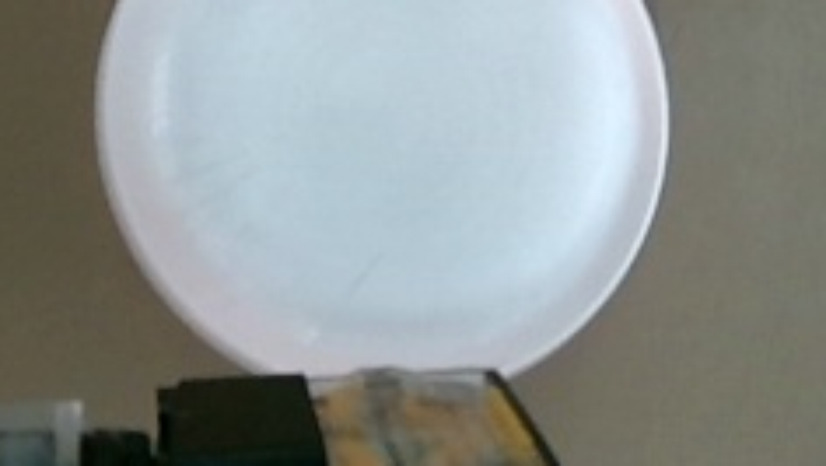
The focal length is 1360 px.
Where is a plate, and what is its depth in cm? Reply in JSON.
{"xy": [386, 96], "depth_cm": 45.1}
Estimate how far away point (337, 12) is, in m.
0.451
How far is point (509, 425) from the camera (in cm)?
15.8
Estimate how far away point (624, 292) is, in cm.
44.6
